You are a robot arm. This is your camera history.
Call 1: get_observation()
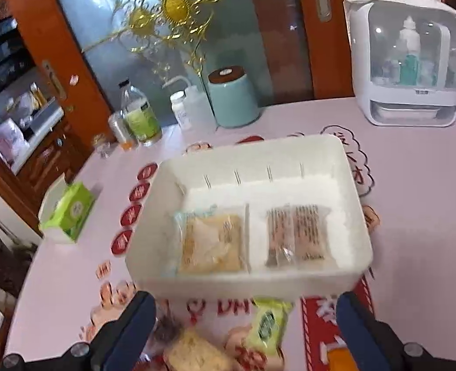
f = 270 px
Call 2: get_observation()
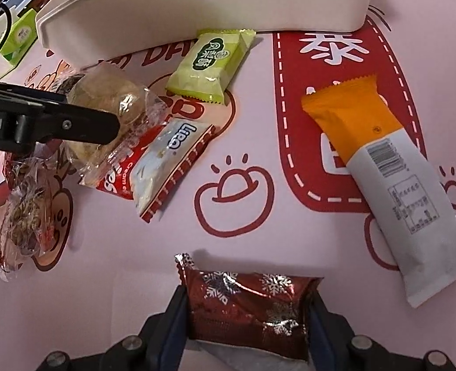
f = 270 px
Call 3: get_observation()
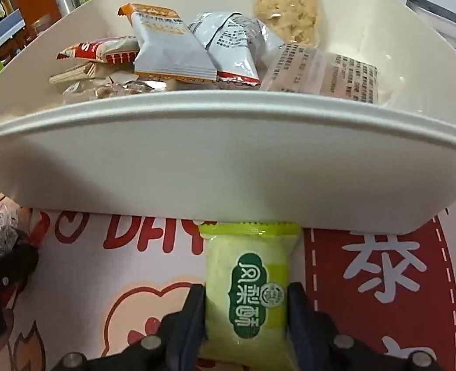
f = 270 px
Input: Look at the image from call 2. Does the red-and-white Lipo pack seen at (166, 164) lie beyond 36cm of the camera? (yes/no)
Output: No.
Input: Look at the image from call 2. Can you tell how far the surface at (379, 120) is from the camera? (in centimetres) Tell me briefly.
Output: Estimated at 12.3cm.
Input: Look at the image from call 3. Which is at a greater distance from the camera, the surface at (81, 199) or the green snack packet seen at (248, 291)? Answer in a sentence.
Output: The surface at (81, 199) is further.
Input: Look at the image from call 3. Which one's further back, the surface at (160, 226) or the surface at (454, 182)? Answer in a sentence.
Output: The surface at (160, 226) is more distant.
